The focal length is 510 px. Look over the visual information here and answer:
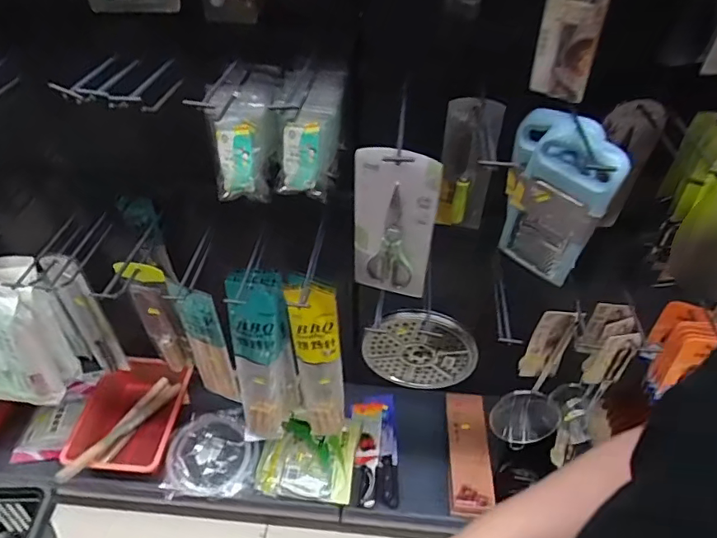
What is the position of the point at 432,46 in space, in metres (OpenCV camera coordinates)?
(0.138, -0.417, 0.955)

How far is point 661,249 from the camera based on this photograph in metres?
0.917

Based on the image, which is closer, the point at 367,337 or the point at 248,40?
the point at 248,40

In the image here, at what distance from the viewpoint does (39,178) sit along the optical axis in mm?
1329

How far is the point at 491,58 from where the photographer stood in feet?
3.300

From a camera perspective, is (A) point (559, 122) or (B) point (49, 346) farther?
(B) point (49, 346)

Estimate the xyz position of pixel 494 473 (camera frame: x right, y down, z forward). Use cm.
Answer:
(36.9, 55.2, 137.7)

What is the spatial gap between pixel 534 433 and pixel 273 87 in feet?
3.215

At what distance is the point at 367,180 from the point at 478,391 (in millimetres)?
1044

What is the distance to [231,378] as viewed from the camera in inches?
43.45

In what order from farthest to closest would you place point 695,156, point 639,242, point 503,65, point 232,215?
point 639,242, point 232,215, point 503,65, point 695,156

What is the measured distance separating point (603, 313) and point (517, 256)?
238 millimetres

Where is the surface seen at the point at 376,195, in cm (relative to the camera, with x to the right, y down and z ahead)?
(2.6, -10.8, 75.1)

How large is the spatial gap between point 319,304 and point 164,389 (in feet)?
2.840

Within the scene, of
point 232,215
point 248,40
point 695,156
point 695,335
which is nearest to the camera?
point 248,40

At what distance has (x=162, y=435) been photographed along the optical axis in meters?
1.478

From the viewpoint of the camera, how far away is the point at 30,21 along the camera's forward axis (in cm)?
89.5

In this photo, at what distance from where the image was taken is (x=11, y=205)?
4.585ft

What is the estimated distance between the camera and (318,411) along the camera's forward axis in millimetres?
1177

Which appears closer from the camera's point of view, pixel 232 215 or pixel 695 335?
pixel 695 335

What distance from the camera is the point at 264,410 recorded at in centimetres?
116.8

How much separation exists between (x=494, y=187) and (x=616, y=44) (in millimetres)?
430

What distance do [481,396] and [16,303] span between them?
119.4 cm
